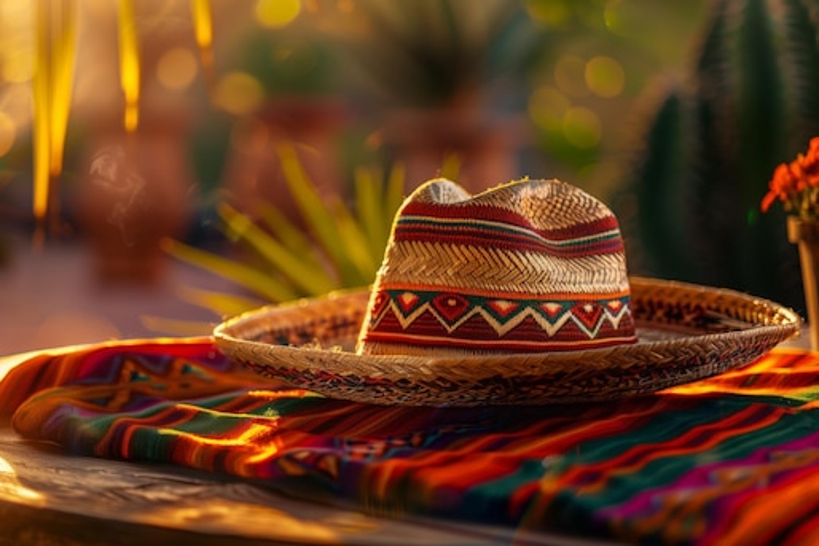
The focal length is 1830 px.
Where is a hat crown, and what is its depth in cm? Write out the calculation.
Location: (499, 273)
Opposite edges: (375, 285), (623, 263)
Size in the image = sqrt((623 - 375)^2 + (285 - 263)^2) = 249 px
Actual size: about 17.5 cm
Depth = focal length * actual size / size in the image = 1830 * 17.5 / 249 = 128.6 cm
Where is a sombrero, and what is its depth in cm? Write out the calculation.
Location: (505, 309)
Opposite edges: (214, 333), (787, 309)
Size in the image = sqrt((787 - 214)^2 + (333 - 309)^2) = 574 px
Actual size: about 40.1 cm
Depth = focal length * actual size / size in the image = 1830 * 40.1 / 574 = 127.8 cm
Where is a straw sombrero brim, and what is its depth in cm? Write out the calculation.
Location: (510, 378)
Opposite edges: (233, 358), (797, 330)
Size in the image = sqrt((797 - 233)^2 + (358 - 330)^2) = 565 px
Actual size: about 38.2 cm
Depth = focal length * actual size / size in the image = 1830 * 38.2 / 565 = 123.7 cm
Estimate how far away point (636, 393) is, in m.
1.263
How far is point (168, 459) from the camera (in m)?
1.199
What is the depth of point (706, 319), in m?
1.459
